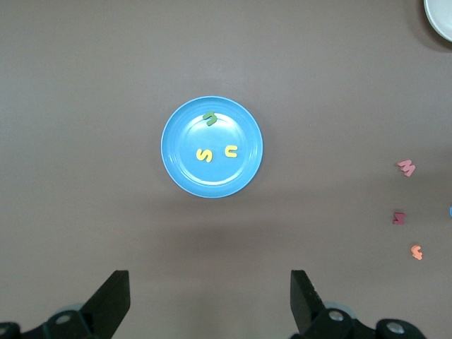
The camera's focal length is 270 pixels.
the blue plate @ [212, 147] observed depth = 55 centimeters.
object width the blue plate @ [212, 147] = 20 centimeters.
